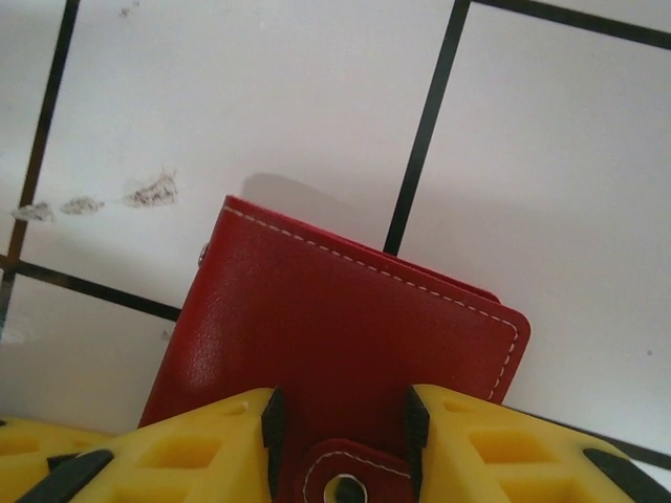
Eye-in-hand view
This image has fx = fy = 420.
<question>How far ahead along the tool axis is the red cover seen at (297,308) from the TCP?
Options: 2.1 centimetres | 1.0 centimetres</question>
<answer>1.0 centimetres</answer>
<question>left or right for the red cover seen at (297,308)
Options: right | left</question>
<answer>left</answer>
